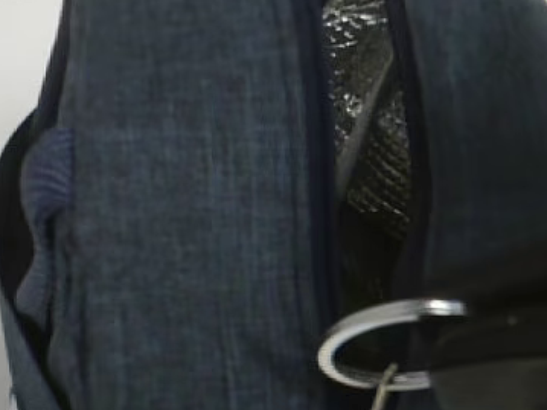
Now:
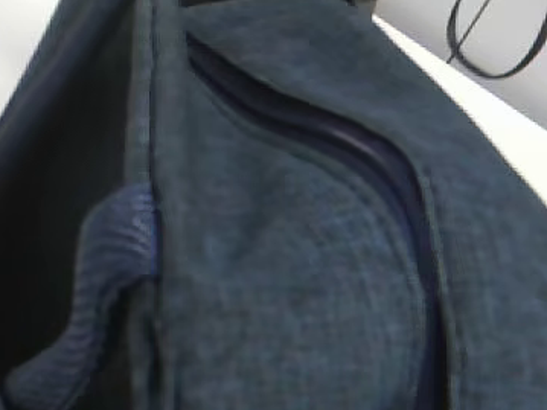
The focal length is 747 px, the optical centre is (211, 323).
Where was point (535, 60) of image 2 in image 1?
out of view
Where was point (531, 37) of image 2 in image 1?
out of view
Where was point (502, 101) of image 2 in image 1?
out of view
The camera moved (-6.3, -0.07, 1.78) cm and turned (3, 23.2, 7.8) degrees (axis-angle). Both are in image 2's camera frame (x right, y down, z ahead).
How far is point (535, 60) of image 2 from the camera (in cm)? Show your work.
Same point in image 1: out of view, so can't triangulate
Depth ≈ 63.9 cm
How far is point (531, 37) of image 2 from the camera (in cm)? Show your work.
Same point in image 1: out of view, so can't triangulate
Depth ≈ 63.4 cm
